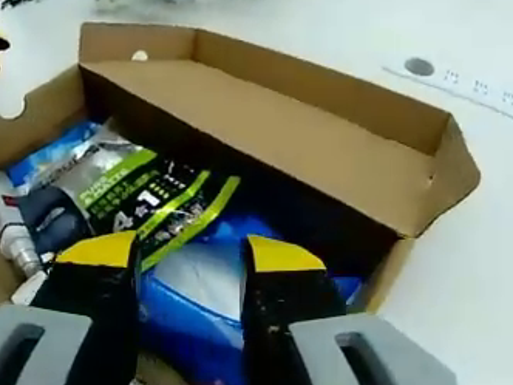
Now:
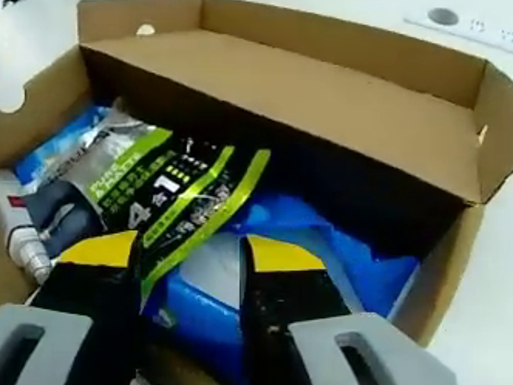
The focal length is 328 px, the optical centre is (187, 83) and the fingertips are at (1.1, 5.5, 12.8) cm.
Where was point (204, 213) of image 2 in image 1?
[179, 225]
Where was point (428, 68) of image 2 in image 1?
[395, 117]
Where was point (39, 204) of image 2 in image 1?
[31, 206]
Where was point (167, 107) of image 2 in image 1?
[154, 130]
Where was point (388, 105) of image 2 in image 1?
[354, 148]
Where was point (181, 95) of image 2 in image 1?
[167, 121]
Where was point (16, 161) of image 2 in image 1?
[10, 164]
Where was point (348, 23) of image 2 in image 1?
[327, 69]
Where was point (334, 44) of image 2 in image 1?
[313, 87]
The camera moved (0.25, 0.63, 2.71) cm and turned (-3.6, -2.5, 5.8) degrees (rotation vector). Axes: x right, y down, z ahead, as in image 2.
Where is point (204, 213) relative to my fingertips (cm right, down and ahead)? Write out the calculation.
In image 1: (179, 225)
Lens distortion: too large to triangulate
Depth by eye ≈ 14.1 cm
Right of the camera ≈ 0.8 cm
Down from the camera ≈ 5.9 cm
From the fingertips = (right, down, depth) - fingertips = (0.8, 5.9, 14.1) - (1.1, 5.5, 12.8) = (-0.3, 0.4, 1.3) cm
If I closed now, would that point be between the fingertips? maybe
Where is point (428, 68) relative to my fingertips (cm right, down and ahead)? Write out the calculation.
In image 1: (395, 117)
Lens distortion: too large to triangulate
Depth by eye ≈ 19.8 cm
Right of the camera ≈ 18.1 cm
Down from the camera ≈ -1.1 cm
From the fingertips = (right, down, depth) - fingertips = (18.1, -1.1, 19.8) - (1.1, 5.5, 12.8) = (17.0, -6.6, 7.0) cm
If I closed now, would that point be between the fingertips? no
